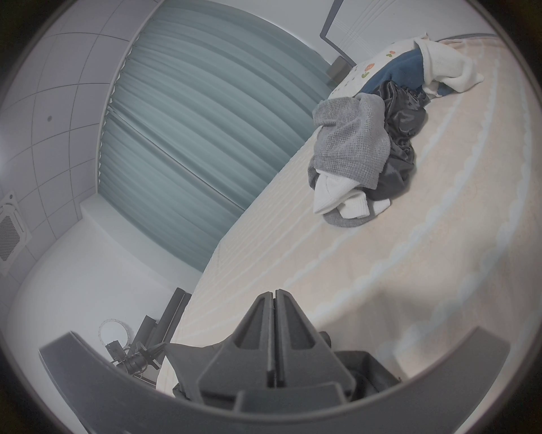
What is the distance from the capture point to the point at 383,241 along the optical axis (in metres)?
0.15

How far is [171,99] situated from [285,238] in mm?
1818

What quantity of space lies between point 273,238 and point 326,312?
11.52 inches

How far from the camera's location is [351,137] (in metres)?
0.16

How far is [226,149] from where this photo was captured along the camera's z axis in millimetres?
1371

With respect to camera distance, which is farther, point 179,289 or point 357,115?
point 179,289

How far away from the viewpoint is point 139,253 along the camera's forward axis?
1846 mm

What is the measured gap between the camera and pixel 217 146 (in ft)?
4.46

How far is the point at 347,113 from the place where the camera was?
0.19 meters

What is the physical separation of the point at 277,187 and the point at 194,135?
1174 mm

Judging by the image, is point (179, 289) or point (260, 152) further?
point (179, 289)

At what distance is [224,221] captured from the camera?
1.79 meters

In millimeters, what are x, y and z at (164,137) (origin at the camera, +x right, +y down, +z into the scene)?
(-1181, -886, 1283)

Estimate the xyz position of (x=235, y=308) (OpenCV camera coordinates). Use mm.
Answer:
(-93, 244, 346)

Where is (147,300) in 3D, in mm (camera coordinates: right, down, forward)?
(-1853, 1256, 1600)

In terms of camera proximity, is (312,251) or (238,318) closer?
(312,251)

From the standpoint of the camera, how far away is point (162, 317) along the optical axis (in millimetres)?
1542

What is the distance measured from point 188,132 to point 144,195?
114.6cm

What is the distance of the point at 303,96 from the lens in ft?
3.63

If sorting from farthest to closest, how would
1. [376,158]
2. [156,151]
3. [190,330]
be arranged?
[156,151]
[190,330]
[376,158]

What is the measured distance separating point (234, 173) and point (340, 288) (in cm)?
150.9

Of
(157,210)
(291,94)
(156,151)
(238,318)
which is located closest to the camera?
(238,318)

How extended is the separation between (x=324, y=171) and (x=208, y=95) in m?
1.58
